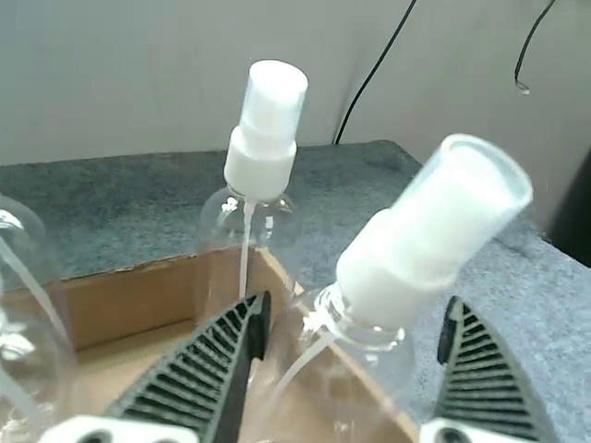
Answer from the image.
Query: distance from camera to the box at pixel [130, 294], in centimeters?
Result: 20.0 cm
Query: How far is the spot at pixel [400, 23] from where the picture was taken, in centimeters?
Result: 43.7 cm
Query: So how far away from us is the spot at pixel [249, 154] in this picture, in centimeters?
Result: 13.5 cm
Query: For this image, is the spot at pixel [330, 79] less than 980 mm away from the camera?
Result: yes
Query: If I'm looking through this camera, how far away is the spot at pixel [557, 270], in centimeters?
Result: 33.7 cm
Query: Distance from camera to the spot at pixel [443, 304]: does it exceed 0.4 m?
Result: no
